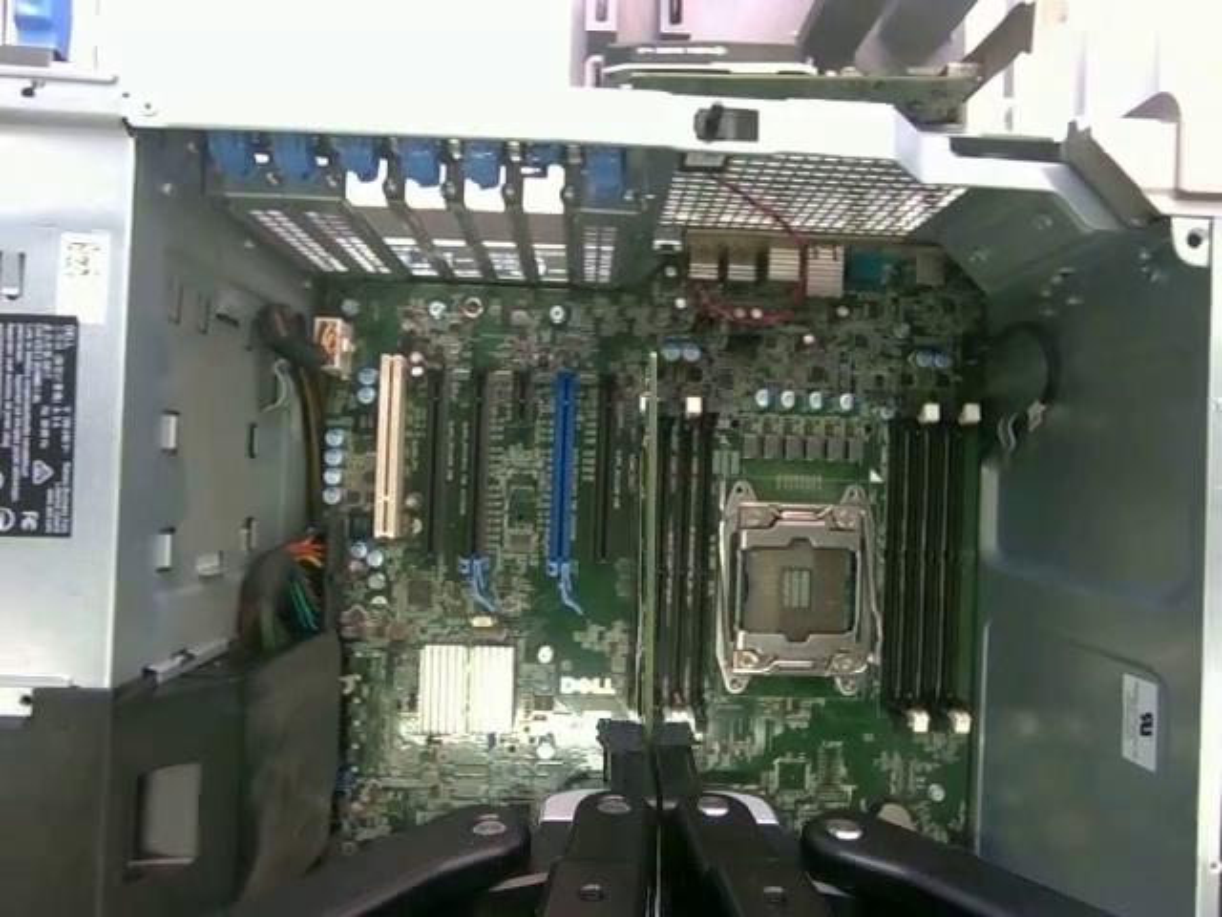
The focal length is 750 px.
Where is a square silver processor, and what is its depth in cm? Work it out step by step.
Position in the image: (795, 583)
Edges: (799, 505), (799, 675)
Size in pixels = 675 - 505 = 170 px
Real size ~ 8.2 cm
Distance = focal length * real size / size in pixels = 750 * 8.2 / 170 = 36.2 cm
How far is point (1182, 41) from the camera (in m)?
0.24
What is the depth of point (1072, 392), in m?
0.30
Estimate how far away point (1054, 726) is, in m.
0.31
